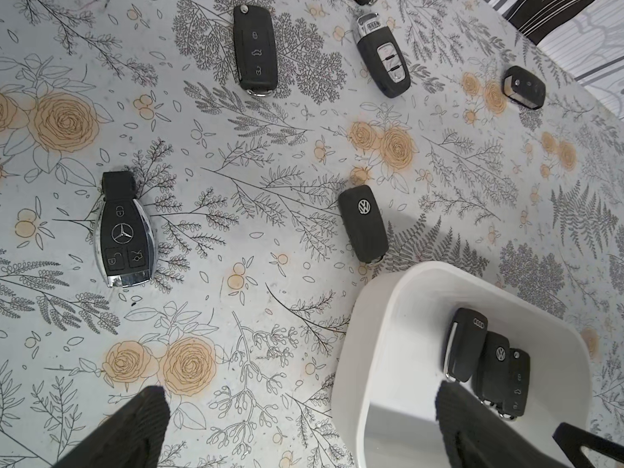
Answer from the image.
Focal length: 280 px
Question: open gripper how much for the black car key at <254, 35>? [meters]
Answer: 0.034 m

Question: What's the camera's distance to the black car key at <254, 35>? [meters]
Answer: 0.232 m

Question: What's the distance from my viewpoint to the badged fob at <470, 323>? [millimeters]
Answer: 280 mm

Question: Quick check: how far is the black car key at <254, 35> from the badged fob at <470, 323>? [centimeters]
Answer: 31.5 cm

